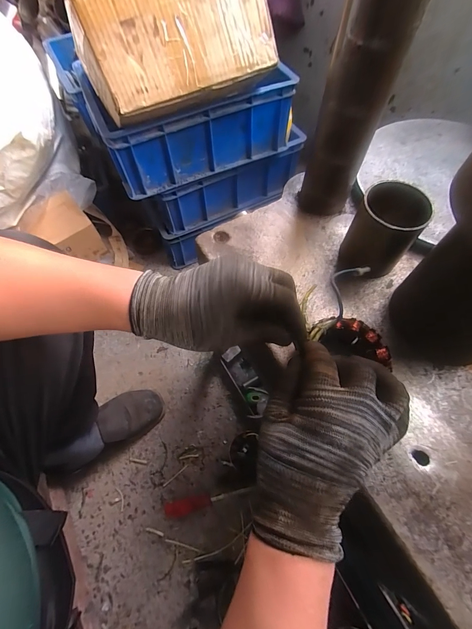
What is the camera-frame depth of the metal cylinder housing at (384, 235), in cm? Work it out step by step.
Edges: (411, 185), (365, 278)
Actual size parallel to the image plane ≈ 11.8 cm
Size in the image = √((411 - 365)² + (278 - 185)²) = 104 px
Focal length ≈ 300 px
Depth = focal length · actual size / size in the image = 300 · 11.8 / 104 = 34.0 cm
